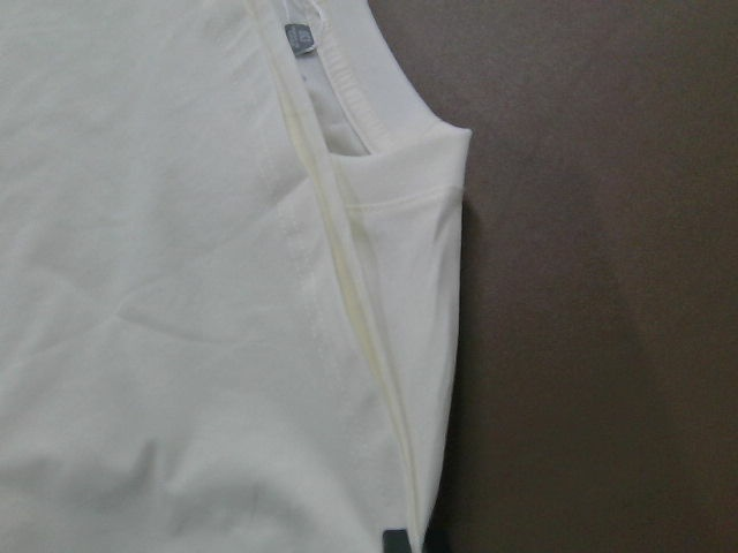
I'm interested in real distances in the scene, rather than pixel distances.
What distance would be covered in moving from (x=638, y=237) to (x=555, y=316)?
0.042 metres

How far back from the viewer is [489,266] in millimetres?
209

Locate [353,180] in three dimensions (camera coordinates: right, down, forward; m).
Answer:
(-0.007, -0.039, 0.220)

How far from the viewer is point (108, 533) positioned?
223mm

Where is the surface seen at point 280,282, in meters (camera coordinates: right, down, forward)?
(-0.038, 0.003, 0.225)

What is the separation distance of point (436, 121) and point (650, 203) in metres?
0.088

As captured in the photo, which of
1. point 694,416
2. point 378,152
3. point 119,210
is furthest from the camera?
point 119,210

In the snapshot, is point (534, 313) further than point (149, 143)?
No

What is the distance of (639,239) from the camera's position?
0.199 meters

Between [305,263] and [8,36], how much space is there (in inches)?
8.27

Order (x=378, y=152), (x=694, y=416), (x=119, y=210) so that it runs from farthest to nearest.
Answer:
(x=119, y=210), (x=378, y=152), (x=694, y=416)

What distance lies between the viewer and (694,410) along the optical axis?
0.186 metres

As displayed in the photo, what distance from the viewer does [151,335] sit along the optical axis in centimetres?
23.6

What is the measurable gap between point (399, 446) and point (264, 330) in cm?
7.8

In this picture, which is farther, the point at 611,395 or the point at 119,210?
the point at 119,210

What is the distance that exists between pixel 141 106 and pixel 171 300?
0.310ft

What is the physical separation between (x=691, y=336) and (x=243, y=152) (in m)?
0.193

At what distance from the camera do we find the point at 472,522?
19.8 cm

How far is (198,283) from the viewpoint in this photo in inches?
9.23

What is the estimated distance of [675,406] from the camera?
0.616 ft

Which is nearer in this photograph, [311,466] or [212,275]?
[311,466]

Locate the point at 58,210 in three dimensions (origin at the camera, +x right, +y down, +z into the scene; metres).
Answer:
(-0.150, -0.031, 0.256)

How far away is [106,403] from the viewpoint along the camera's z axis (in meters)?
0.233
